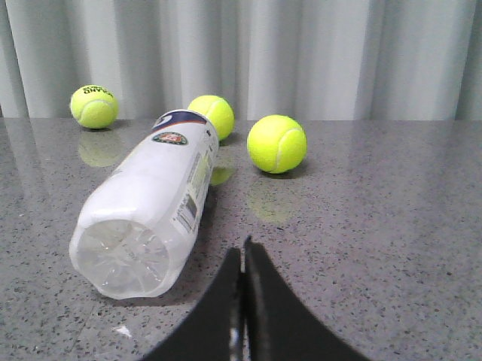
What's the along-axis gap between the gripper tips and the ball?
1: 11.0 inches 2: 6.9 inches
Answer: 1
How far in front of the tool tip does the can sit along the tool axis, ignoring sideways offset?
1: 4.0 inches 2: 2.8 inches
Answer: 1
With respect to the gripper, is the ball located on the left or on the right?
1: left 2: right
Answer: 2
right of the claw: the can?
1: Yes 2: No
Answer: 2
